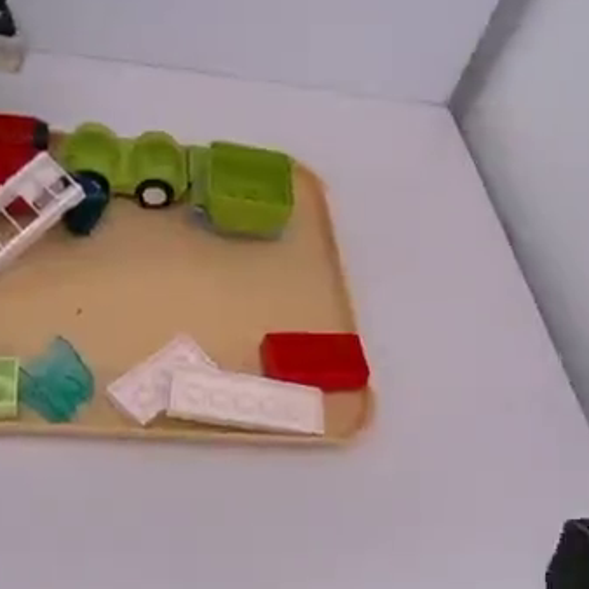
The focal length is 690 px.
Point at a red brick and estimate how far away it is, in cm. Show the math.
Location: (314, 359)
Opposite edges: (262, 362), (366, 362)
Span in the image = 366 − 262 = 104 px
Actual span ≈ 6.8 cm
Depth = focal length × actual span ÷ span in the image = 690 × 6.8 ÷ 104 = 45.1 cm
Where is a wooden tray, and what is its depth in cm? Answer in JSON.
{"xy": [227, 295], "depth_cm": 48.3}
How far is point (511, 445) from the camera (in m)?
0.45
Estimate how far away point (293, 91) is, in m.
0.68
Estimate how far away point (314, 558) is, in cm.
37.7
